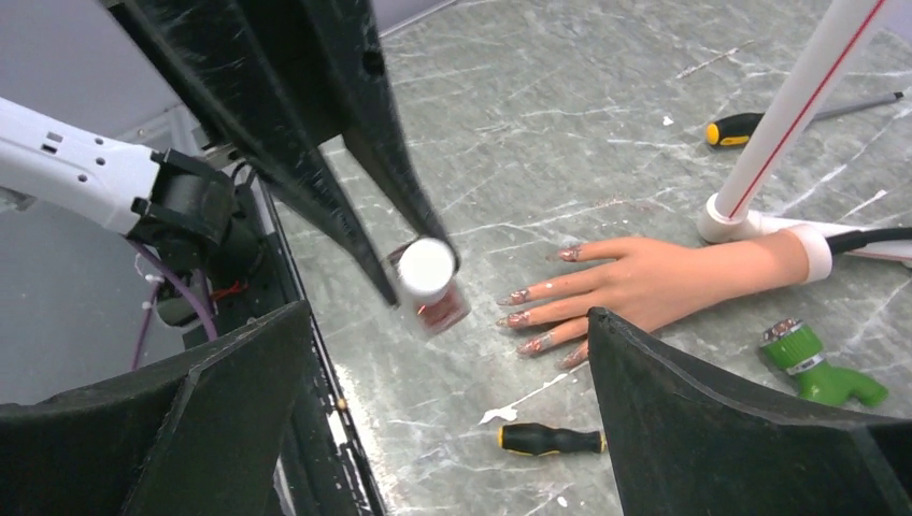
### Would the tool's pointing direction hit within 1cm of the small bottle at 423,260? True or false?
False.

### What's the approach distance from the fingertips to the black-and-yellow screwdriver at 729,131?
31.3cm.

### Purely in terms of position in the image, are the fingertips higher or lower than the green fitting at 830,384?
Higher.

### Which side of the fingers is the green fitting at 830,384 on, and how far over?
Right by 28.7cm.

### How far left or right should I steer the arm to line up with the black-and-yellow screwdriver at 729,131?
Right by 27.0cm.

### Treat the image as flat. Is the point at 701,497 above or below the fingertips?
Below.

